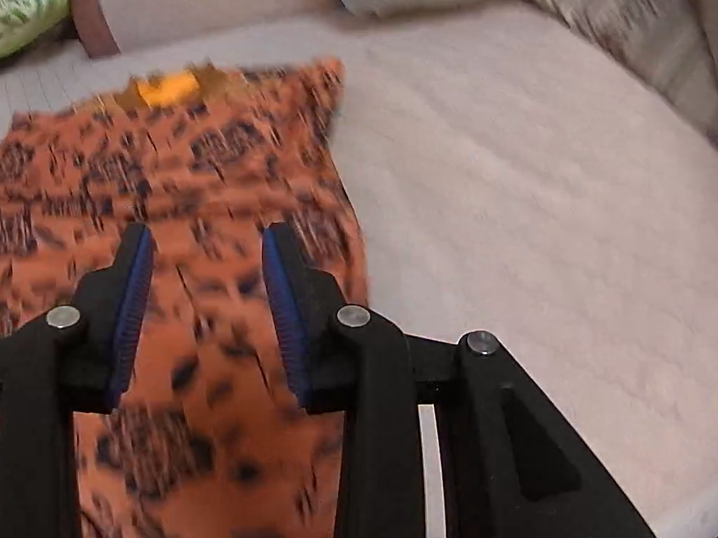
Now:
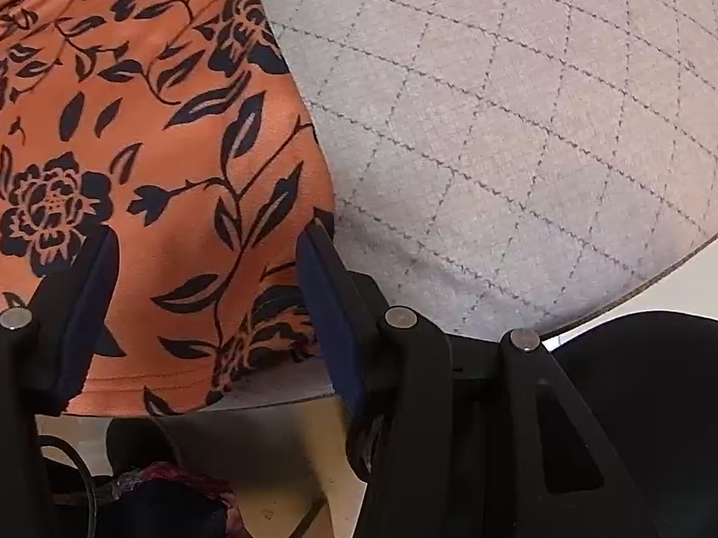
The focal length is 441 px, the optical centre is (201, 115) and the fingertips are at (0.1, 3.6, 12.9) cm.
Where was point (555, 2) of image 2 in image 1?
[592, 371]
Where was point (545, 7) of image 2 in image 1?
[583, 376]
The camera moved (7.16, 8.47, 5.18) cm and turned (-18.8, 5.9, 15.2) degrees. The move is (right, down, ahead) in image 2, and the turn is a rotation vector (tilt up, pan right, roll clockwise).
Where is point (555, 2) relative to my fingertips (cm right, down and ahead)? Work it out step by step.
Match in image 1: (592, 371)
Lens distortion: too large to triangulate
Depth by eye ≈ 16.0 cm
Right of the camera ≈ 17.6 cm
Down from the camera ≈ -5.6 cm
From the fingertips = (right, down, depth) - fingertips = (17.6, -5.6, 16.0) - (0.1, 3.6, 12.9) = (17.5, -9.2, 3.1) cm
Would closing now pinch that exact spot? no
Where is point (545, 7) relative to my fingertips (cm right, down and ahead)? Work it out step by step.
Match in image 1: (583, 376)
Lens distortion: too large to triangulate
Depth by eye ≈ 16.2 cm
Right of the camera ≈ 16.9 cm
Down from the camera ≈ -5.3 cm
From the fingertips = (right, down, depth) - fingertips = (16.9, -5.3, 16.2) - (0.1, 3.6, 12.9) = (16.8, -8.9, 3.3) cm
Would closing now pinch that exact spot? no
